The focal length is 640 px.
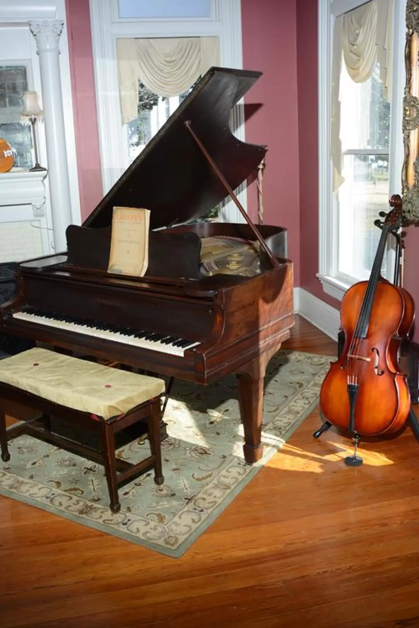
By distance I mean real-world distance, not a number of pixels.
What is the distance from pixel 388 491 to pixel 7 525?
169 centimetres

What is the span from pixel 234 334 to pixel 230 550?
891 mm

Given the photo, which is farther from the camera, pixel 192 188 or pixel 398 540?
pixel 192 188

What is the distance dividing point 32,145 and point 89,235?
210 cm

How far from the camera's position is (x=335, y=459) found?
10.5 feet

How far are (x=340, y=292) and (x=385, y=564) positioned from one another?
275cm

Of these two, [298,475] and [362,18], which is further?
[362,18]

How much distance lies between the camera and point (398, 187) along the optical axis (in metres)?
3.90

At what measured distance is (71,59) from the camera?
497 cm

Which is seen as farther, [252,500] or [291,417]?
[291,417]

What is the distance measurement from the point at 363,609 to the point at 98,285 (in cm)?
181

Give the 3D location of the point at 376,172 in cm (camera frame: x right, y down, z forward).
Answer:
(116, -98, 446)

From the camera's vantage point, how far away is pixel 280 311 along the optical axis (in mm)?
3180

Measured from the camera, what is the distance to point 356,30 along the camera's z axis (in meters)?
4.27

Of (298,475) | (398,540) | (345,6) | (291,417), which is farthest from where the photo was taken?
(345,6)

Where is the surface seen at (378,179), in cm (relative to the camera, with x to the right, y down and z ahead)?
(117, -93, 445)

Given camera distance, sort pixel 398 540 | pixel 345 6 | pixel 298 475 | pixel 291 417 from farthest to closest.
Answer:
pixel 345 6 → pixel 291 417 → pixel 298 475 → pixel 398 540

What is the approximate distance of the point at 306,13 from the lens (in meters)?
5.10

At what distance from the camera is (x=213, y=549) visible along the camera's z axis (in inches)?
100

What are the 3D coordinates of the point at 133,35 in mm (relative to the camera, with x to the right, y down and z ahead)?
(-601, -2201, 5044)

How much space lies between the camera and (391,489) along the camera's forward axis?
9.56 ft

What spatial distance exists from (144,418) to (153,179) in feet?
3.96

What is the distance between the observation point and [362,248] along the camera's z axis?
4.79m
